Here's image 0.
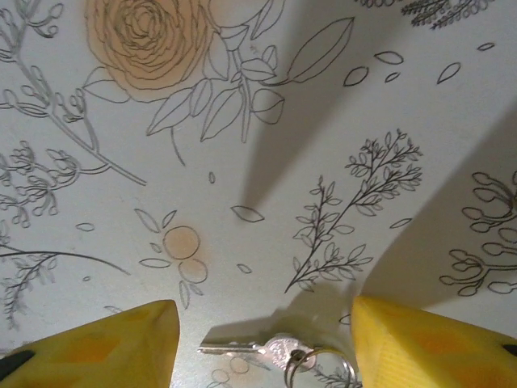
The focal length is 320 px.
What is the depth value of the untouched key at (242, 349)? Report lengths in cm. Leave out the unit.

10.4

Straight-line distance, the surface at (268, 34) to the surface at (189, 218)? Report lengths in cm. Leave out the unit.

5.7

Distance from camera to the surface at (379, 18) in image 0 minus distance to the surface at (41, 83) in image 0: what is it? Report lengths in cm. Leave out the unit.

-2.3

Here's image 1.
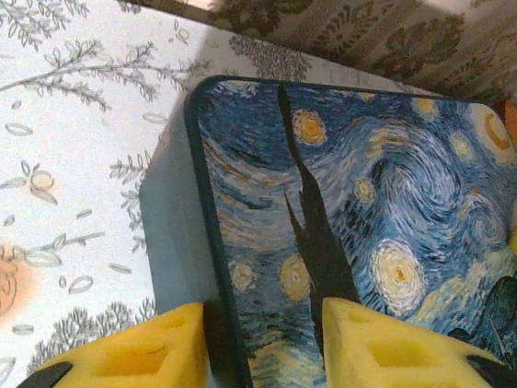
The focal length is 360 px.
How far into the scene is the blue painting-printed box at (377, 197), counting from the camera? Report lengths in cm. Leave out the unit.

11.9

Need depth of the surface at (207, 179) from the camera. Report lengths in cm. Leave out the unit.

8.9

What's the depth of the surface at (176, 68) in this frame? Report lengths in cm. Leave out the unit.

18.9

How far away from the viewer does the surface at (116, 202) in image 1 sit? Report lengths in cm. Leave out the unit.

15.4

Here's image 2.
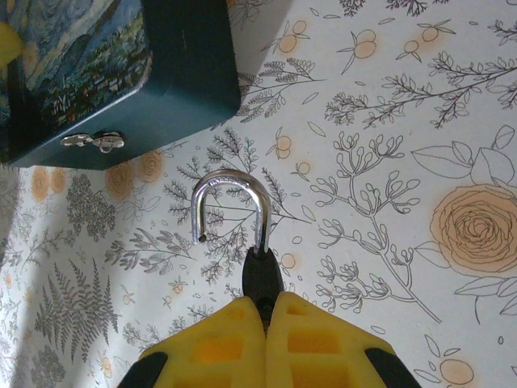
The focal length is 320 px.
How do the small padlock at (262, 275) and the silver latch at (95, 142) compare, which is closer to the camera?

small padlock

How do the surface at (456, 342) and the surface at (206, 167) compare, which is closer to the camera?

surface at (456, 342)

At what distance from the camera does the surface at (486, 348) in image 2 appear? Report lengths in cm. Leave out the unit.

13.5

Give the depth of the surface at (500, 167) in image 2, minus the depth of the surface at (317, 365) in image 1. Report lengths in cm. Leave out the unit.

4.4

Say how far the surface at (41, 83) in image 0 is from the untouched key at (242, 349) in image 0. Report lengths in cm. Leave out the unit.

10.8

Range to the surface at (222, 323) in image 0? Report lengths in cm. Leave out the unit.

10.4

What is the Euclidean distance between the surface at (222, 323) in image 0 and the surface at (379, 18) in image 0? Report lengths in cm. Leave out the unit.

9.9

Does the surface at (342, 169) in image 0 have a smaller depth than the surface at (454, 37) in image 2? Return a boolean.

True

